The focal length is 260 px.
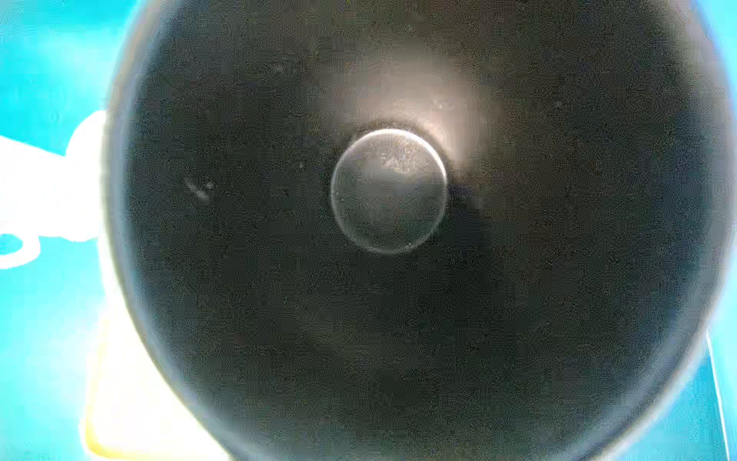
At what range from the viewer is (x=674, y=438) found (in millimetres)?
261

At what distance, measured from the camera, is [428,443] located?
0.046m

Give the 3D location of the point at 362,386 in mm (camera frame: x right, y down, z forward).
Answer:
(-3, 46, 73)

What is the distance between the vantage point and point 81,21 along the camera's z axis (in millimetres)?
403

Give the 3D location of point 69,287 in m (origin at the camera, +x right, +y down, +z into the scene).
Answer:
(-0.398, 0.094, 0.341)

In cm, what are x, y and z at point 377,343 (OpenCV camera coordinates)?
(0.1, 3.0, 6.3)

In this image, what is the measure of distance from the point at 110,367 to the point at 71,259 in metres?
0.149

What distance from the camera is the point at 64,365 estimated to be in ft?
1.058

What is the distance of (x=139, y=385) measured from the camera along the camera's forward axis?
0.308 meters

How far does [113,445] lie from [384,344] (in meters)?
0.440

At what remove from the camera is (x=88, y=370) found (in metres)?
0.319

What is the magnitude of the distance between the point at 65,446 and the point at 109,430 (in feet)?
0.189

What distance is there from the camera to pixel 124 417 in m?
0.303

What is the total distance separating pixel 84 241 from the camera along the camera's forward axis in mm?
351

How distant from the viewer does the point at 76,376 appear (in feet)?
1.047
